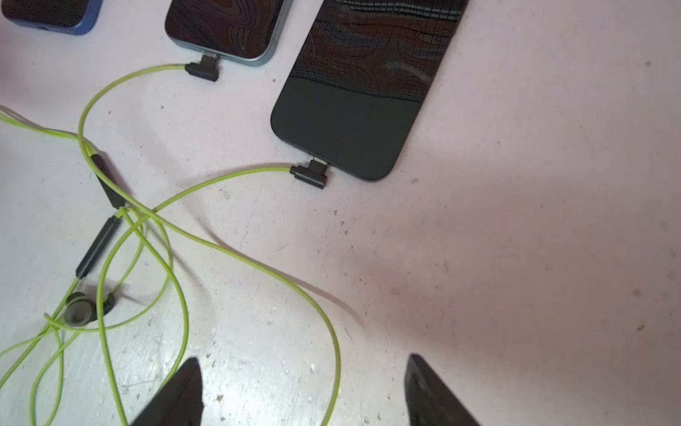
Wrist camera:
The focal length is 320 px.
Between point (x=611, y=424) and point (x=102, y=102), what's the distance, in inches? Answer in a sentence.
Measured in 3D, the distance from point (x=611, y=424) to point (x=102, y=102) is 12 in.
Depth reading at point (x=655, y=125), in inches? Answer in a sentence.
Point (x=655, y=125) has a depth from the camera of 7 in.
what depth is point (x=480, y=39) at
(in inches) Answer in a sentence.
From where the picture was taken, point (x=480, y=39) is about 7 in away.
Next, the distance between point (x=655, y=125) and point (x=554, y=104). (in inches) Answer in a sentence.
Between point (x=655, y=125) and point (x=554, y=104), the distance is 2 in.
How far back from the lens is point (x=554, y=104), in inches? Answer in a sentence.
Seen from the camera, point (x=554, y=104) lies at a depth of 7 in.
